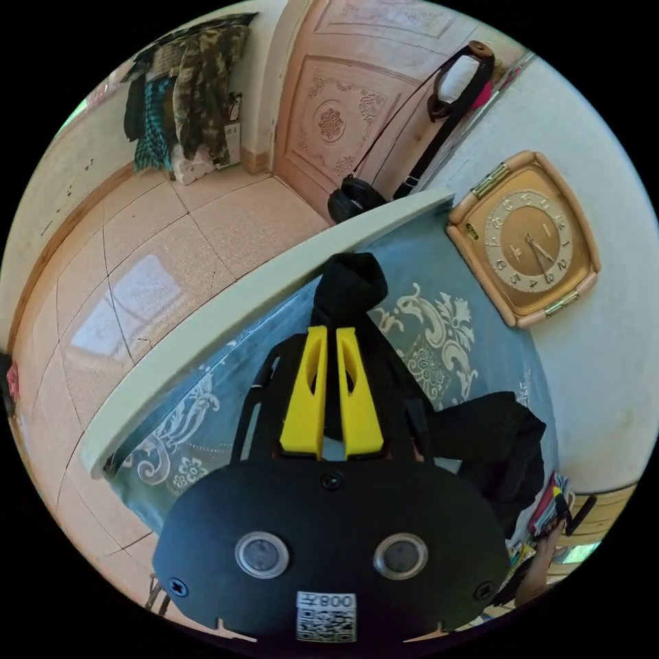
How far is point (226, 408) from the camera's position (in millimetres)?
228

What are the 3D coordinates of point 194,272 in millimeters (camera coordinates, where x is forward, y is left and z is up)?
(840, 730, 328)

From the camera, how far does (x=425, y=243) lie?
0.42 m

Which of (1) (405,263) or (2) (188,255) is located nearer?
(1) (405,263)

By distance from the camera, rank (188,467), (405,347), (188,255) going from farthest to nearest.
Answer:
(188,255), (405,347), (188,467)

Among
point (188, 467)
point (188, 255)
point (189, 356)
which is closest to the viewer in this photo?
point (189, 356)

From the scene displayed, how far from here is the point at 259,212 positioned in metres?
1.03

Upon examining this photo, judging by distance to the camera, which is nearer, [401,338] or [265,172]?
[401,338]

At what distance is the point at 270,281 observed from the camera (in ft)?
0.56

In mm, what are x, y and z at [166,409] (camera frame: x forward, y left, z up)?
(200, 236, -107)

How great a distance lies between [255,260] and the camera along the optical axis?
0.95 meters

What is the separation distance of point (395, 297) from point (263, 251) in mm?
896

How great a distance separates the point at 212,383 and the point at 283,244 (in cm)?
99.4

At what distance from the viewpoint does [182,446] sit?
19.1 cm

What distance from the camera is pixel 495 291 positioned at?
44.8cm

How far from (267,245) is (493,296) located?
3.556 feet

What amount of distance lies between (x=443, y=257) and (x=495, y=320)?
251 millimetres

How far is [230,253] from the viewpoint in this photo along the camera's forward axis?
0.92 meters

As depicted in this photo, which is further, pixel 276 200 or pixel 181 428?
pixel 276 200

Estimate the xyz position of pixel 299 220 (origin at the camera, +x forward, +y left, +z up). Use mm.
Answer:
(1094, 206, 725)

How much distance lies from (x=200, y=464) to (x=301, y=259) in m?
0.30

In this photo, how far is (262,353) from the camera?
26.1 cm

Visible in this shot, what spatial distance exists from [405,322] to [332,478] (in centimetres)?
33.3
